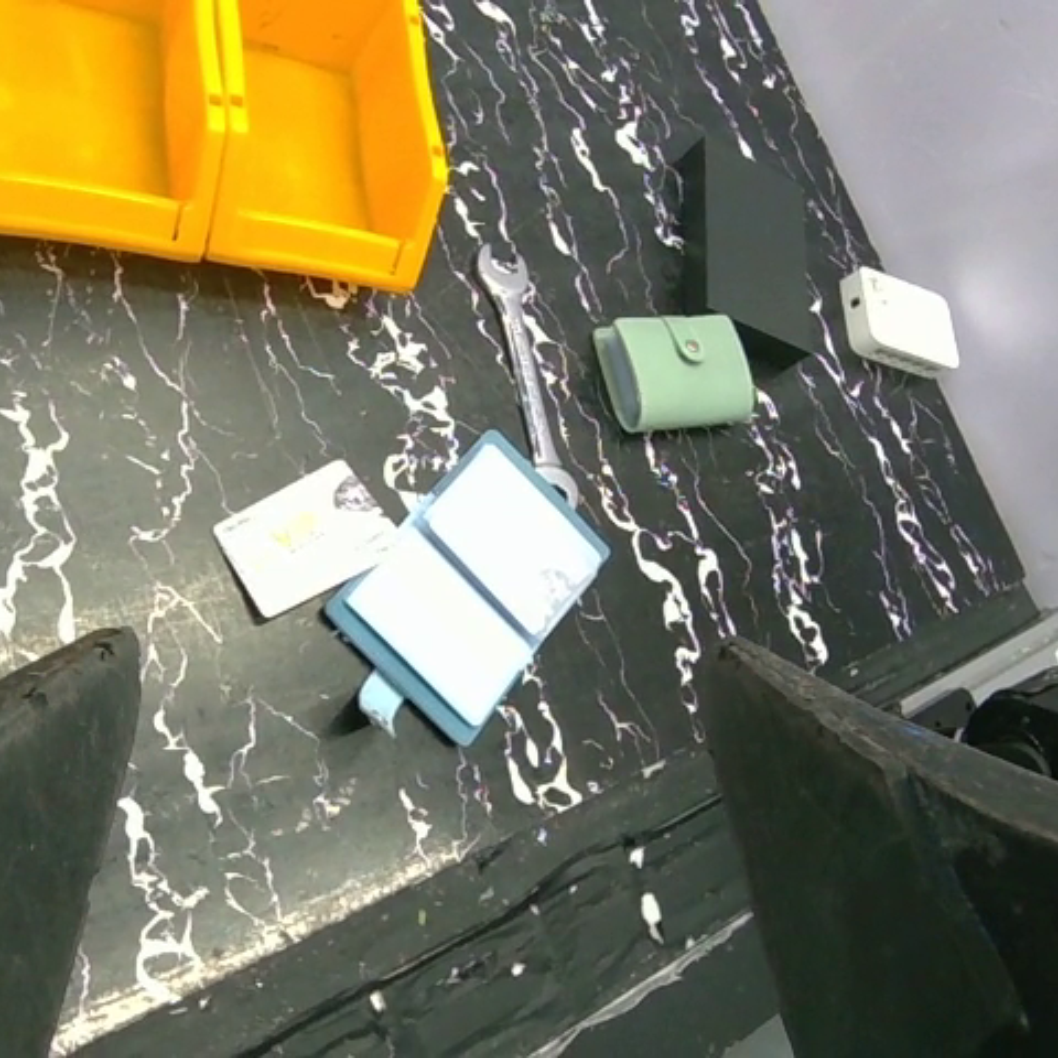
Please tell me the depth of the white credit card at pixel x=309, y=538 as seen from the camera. The camera is 49.3 cm from the white credit card at pixel x=309, y=538.
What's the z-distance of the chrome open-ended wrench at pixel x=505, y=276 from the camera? 61.4 cm from the camera.
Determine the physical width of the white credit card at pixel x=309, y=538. The white credit card at pixel x=309, y=538: about 5.8 cm.
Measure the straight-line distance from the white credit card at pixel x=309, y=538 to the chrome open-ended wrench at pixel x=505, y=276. Straight line: 23.5 cm.
